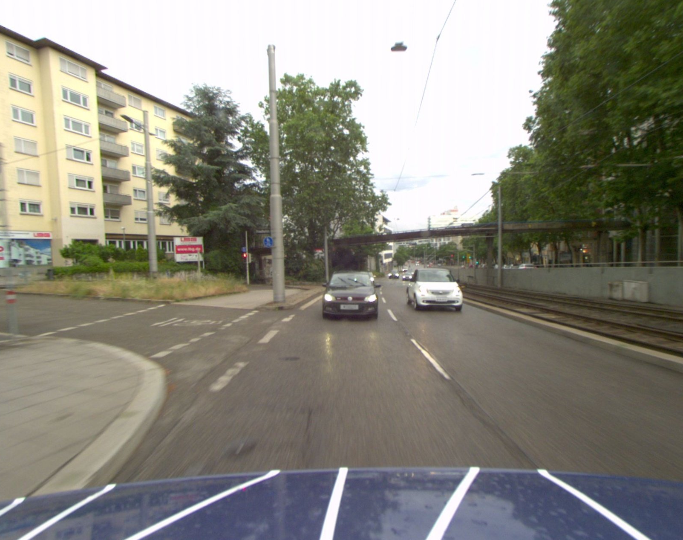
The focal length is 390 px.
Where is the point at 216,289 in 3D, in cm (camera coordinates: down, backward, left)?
(106, -2073, 665)

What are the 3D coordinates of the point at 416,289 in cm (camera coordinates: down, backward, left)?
(78, -1519, -295)

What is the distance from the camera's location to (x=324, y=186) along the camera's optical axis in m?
39.5

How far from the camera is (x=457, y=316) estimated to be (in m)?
12.9

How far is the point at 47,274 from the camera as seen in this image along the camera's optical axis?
104 feet

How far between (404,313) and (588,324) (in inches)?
226

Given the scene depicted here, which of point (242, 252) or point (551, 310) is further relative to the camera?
point (242, 252)

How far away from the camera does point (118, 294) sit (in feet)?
58.6

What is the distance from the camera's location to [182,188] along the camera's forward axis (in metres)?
38.5

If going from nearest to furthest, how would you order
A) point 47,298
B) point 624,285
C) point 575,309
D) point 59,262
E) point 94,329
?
1. point 94,329
2. point 575,309
3. point 624,285
4. point 47,298
5. point 59,262

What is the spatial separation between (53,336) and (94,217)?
3565cm

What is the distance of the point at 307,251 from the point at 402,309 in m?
26.5

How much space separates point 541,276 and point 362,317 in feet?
66.3

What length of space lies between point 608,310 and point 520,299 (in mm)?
6074

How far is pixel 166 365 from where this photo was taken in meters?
6.96

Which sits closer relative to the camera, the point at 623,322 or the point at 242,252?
the point at 623,322

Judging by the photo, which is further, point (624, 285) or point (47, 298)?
point (47, 298)

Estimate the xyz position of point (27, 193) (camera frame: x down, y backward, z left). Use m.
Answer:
(-6.95, -35.47, 28.46)

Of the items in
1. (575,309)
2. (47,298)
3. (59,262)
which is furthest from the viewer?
(59,262)

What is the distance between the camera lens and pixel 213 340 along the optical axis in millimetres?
9142

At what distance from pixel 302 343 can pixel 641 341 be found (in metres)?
8.29

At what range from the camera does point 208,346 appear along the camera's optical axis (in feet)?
27.6

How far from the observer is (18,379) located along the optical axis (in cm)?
606
